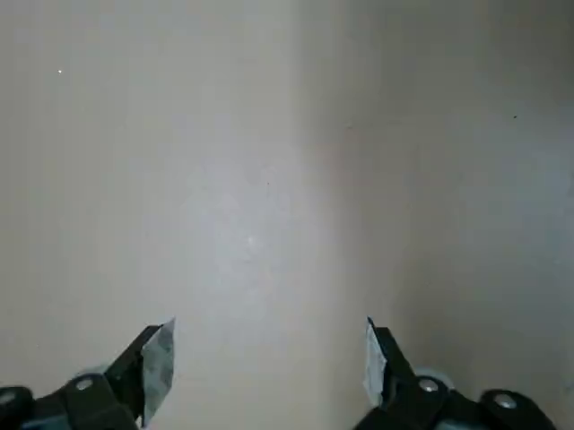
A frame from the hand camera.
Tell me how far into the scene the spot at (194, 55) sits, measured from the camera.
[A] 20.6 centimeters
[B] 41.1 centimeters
B
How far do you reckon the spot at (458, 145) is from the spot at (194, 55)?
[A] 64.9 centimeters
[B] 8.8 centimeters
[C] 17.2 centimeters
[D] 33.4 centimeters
D
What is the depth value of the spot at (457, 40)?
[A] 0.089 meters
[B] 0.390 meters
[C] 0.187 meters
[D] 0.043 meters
B
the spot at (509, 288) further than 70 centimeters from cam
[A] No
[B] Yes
A
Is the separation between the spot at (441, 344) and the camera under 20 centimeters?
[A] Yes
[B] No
B
